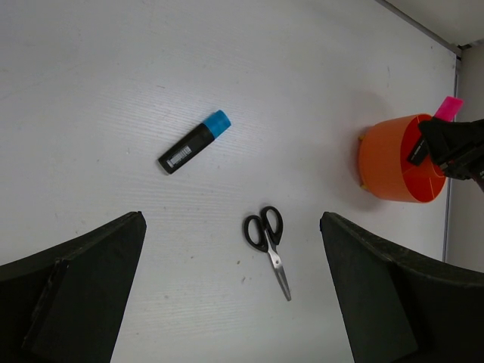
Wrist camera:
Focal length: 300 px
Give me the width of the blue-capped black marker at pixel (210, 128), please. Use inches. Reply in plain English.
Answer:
The breadth of the blue-capped black marker at pixel (210, 128) is about 1.0 inches.
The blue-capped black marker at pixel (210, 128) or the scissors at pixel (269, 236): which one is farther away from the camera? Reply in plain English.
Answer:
Of the blue-capped black marker at pixel (210, 128) and the scissors at pixel (269, 236), the more distant from the viewpoint is the scissors.
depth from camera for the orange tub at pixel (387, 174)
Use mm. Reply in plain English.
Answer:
The orange tub at pixel (387, 174) lies at roughly 472 millimetres from the camera.
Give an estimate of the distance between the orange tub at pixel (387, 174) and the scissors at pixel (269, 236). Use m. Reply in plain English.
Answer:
The Euclidean distance from the orange tub at pixel (387, 174) to the scissors at pixel (269, 236) measures 0.217 metres.
